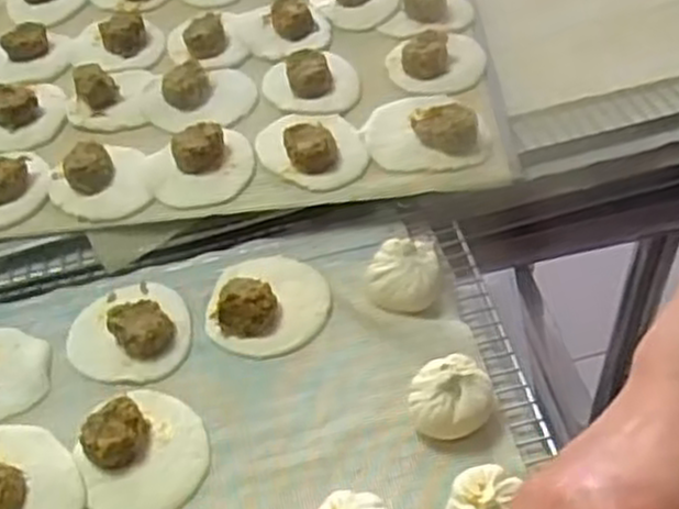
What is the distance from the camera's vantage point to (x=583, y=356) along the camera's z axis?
160.7 centimetres

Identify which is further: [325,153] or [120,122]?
[120,122]

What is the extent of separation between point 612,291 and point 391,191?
0.98m

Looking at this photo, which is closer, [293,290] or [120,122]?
[293,290]

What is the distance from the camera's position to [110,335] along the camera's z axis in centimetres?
65.2

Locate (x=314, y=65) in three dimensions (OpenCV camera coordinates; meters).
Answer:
(-0.022, -0.169, 0.770)

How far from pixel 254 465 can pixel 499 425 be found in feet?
0.55

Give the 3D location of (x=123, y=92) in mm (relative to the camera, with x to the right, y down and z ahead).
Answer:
(-203, -152, 808)

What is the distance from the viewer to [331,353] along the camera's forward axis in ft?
2.10

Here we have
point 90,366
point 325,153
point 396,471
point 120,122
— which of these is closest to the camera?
point 396,471

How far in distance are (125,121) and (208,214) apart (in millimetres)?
142

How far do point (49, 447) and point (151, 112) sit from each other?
32.2 centimetres

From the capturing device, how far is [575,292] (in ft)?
5.20

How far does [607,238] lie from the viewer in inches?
33.02

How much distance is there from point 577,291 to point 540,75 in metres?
0.83

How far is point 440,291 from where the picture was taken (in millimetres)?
657

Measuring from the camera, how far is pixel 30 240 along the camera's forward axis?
2.328 ft

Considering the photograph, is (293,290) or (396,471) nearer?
(396,471)

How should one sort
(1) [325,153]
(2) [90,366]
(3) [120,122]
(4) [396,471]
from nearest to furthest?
1. (4) [396,471]
2. (2) [90,366]
3. (1) [325,153]
4. (3) [120,122]

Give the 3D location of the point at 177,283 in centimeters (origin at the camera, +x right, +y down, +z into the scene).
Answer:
(-13.1, 2.3, 70.0)

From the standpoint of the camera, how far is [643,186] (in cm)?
78.2

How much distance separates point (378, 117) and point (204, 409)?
0.30m

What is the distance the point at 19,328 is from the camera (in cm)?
70.5
